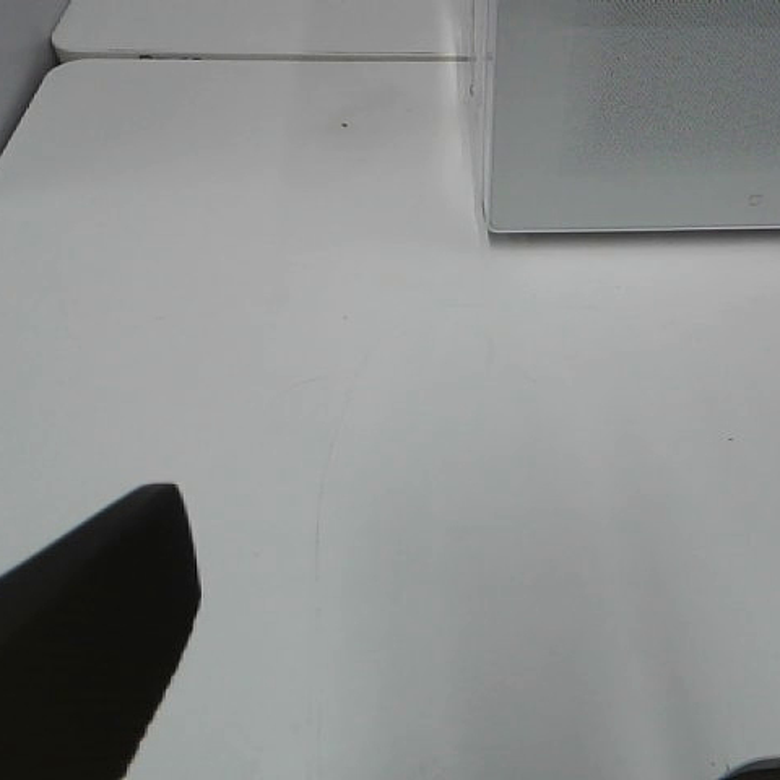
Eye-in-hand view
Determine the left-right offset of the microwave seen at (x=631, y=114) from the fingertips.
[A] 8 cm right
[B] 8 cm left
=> A
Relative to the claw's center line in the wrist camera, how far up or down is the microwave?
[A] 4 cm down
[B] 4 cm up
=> B
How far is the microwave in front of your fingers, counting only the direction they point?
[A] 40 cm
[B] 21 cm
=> A
